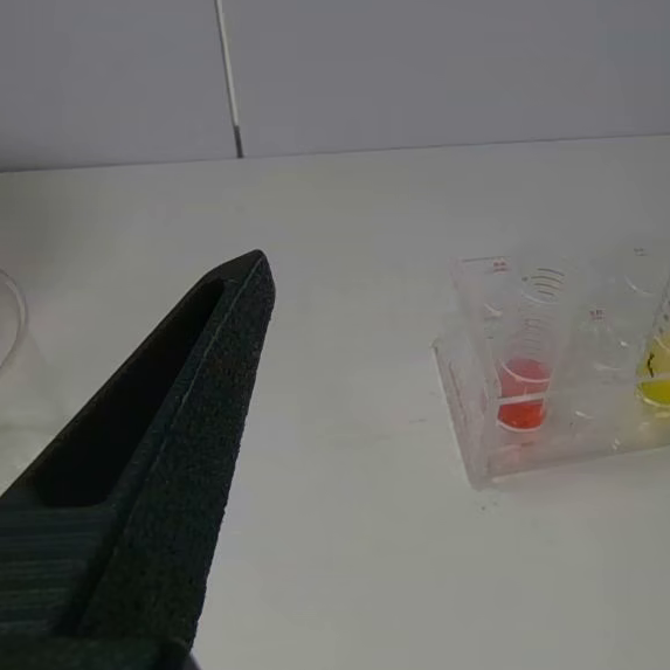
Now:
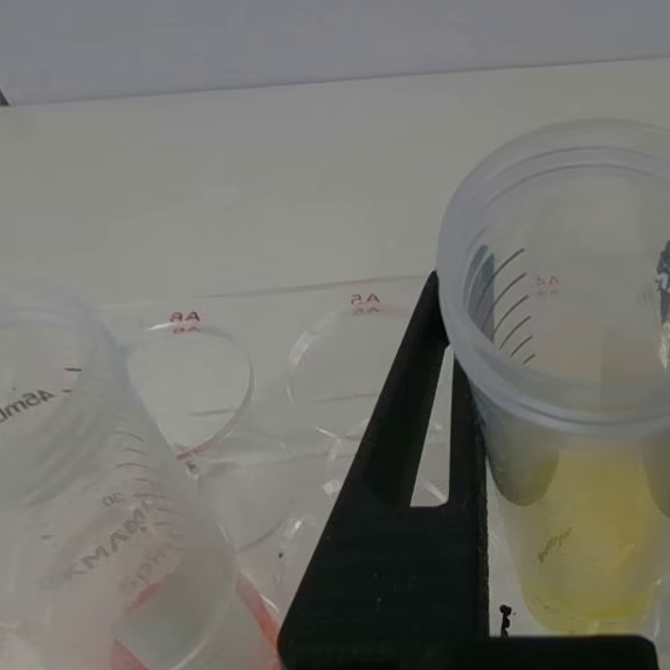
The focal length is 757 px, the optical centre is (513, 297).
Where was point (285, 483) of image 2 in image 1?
[439, 356]
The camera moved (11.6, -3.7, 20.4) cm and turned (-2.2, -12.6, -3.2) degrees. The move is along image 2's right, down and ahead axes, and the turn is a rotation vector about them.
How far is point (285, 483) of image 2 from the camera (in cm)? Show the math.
In image 1: (439, 356)
Lens distortion: small
With the camera's turn undone = (439, 356) rotated by (2.2, 12.6, 3.2) degrees = (604, 327)
Parallax in x = 604 - 285 = 319 px
Pixels from centre = 604 - 513 = 91 px
Depth = (focal length * move right - pixels from centre * move ahead) / parallax = (757 * 11.6 - 91 * 20.4) / 319 = (8781.2 - 1856.4) / 319 = 6924.8 / 319 = 21.7 cm
